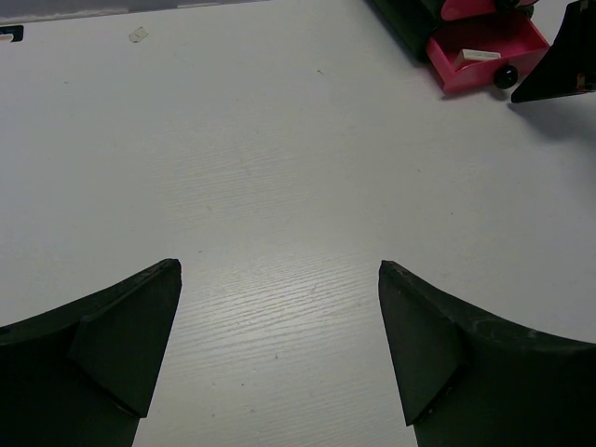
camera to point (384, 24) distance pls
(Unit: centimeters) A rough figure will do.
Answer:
57
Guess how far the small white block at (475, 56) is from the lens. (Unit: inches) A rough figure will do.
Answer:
19
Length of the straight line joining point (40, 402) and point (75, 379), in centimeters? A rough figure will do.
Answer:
1
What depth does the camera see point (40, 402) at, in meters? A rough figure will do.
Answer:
0.07
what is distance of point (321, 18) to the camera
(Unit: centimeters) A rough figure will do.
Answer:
56
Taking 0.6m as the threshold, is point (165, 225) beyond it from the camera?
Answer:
No.
